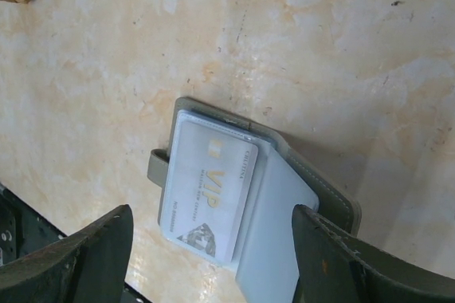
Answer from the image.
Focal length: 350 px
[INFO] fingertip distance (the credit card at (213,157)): 7 cm
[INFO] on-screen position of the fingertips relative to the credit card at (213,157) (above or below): Below
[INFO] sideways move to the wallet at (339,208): Right 5 cm
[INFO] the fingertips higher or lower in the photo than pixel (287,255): Higher
